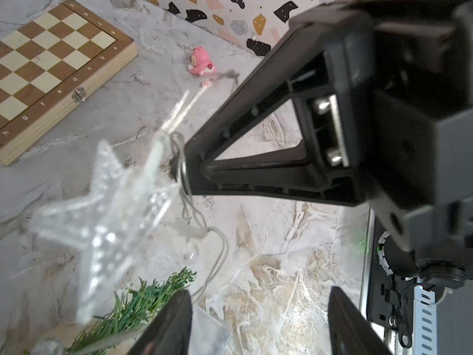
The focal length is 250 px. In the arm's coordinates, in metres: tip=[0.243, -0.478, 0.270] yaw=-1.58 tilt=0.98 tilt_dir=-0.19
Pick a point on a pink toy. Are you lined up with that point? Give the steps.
Pink toy: pixel (201, 63)
Going straight down, the gripper lands at: (211, 301)
Gap right in the picture ≈ -0.052 m
Gap up in the picture ≈ 0.341 m
Picture right, in the arm's axes = (cos(yaw), sin(yaw)) = (cos(-1.58), sin(-1.58)) = (-0.009, -1.000)
Picture up, in the arm's axes = (-sin(yaw), cos(yaw)) = (1.000, -0.009)
Move = gap right × picture right + gap up × picture up = -0.052 × (-0.009, -1.000) + 0.341 × (1.000, -0.009) = (0.341, 0.049) m
Target = tip + move = (0.243, -0.478) + (0.341, 0.049) = (0.584, -0.429) m
Distance to move = √(0.341² + 0.049²) = 0.345 m
Lined up (within 0.02 m)? 0.345 ≥ 0.02, so no
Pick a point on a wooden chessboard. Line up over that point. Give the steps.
Wooden chessboard: pixel (25, 72)
Going straight down, the gripper lands at: (211, 301)
Gap right in the picture ≈ -0.277 m
Gap up in the picture ≈ 0.257 m
Picture right, in the arm's axes = (cos(yaw), sin(yaw)) = (cos(-1.58), sin(-1.58)) = (-0.009, -1.000)
Picture up, in the arm's axes = (-sin(yaw), cos(yaw)) = (1.000, -0.009)
Move = gap right × picture right + gap up × picture up = -0.277 × (-0.009, -1.000) + 0.257 × (1.000, -0.009) = (0.259, 0.275) m
Target = tip + move = (0.243, -0.478) + (0.259, 0.275) = (0.502, -0.203) m
Distance to move = √(0.259² + 0.275²) = 0.378 m
Already lined up (within 0.02 m)? 0.378 ≥ 0.02, so no
